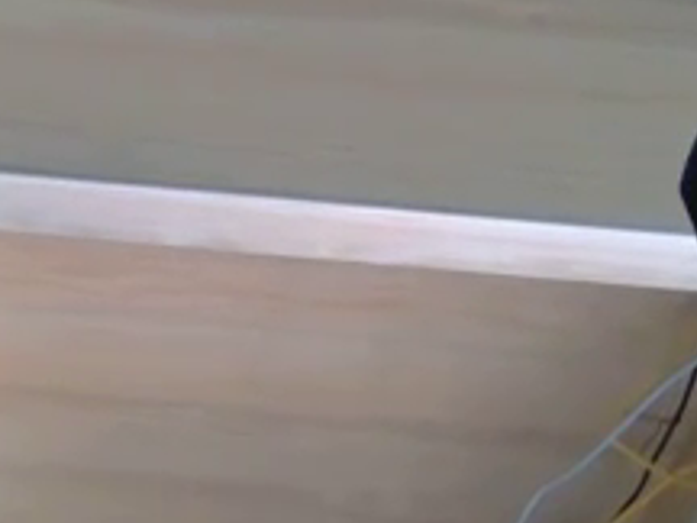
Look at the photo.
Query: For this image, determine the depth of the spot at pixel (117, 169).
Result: Approximately 0.263 meters
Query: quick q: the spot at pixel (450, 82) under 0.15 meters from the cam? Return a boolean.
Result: False
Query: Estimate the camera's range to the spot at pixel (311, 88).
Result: Approximately 0.311 meters
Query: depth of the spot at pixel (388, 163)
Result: Approximately 0.286 meters
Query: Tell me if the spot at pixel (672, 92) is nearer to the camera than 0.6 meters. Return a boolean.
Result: True
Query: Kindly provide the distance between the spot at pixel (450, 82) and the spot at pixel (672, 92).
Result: Approximately 0.072 meters
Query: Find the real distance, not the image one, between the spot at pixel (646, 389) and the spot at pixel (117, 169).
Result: Approximately 0.844 meters
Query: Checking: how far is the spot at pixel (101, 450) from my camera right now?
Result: Approximately 1.051 meters
